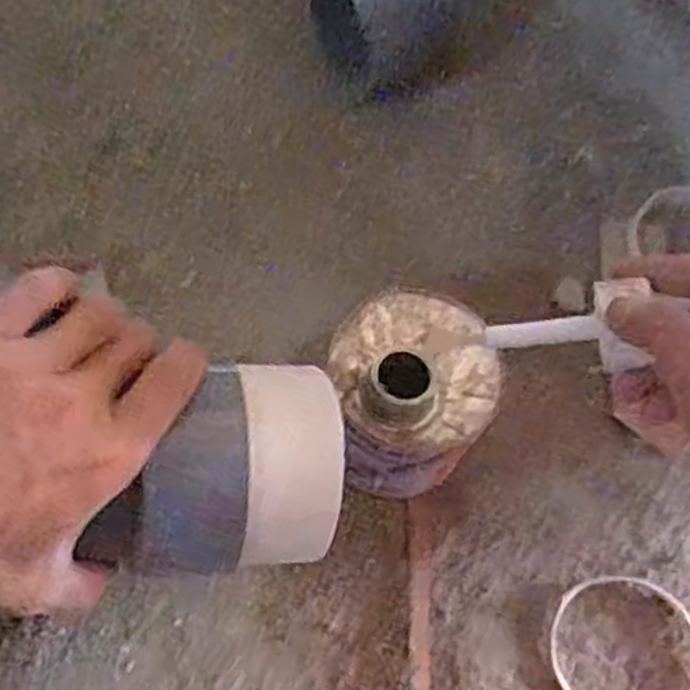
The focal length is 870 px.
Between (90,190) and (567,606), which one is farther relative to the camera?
(90,190)

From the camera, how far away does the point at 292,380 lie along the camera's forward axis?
0.365m

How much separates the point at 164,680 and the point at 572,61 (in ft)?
1.793

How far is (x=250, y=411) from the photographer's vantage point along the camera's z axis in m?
0.350

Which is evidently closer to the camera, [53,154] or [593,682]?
[593,682]

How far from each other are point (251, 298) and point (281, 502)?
294mm

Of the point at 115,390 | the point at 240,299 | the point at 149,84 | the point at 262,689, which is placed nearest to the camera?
the point at 115,390

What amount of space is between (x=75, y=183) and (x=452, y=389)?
337mm

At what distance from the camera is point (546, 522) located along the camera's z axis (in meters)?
0.563

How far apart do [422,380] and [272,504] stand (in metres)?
0.151

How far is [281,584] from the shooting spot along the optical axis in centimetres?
52.6

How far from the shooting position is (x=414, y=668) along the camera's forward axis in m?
0.515

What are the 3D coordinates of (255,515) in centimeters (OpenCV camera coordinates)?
(-3.6, 6.9, 34.7)

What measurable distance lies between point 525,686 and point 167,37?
55.6 cm

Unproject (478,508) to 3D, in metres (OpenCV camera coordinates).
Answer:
(0.085, 0.105, 0.561)

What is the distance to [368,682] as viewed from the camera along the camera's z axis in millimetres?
510

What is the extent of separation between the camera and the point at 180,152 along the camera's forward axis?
664mm

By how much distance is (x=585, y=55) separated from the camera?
2.304 feet

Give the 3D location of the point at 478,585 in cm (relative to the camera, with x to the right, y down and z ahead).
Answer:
(8.3, 14.9, 54.1)

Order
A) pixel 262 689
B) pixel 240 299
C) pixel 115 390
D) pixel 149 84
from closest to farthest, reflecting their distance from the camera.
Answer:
pixel 115 390, pixel 262 689, pixel 240 299, pixel 149 84

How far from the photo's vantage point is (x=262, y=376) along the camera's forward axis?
0.360m

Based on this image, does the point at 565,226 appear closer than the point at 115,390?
No

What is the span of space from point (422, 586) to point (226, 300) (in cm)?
23.9
